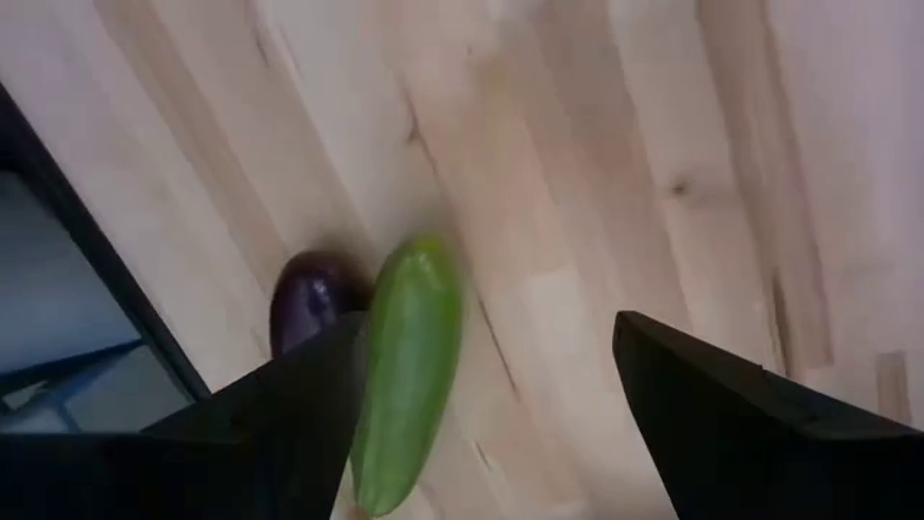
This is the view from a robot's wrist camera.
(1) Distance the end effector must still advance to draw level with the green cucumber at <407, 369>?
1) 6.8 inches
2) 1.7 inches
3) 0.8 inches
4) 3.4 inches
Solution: 4) 3.4 inches
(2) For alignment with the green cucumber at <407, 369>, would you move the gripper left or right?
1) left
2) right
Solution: 1) left
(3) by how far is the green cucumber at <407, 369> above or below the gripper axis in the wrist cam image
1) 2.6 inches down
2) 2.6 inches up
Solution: 1) 2.6 inches down
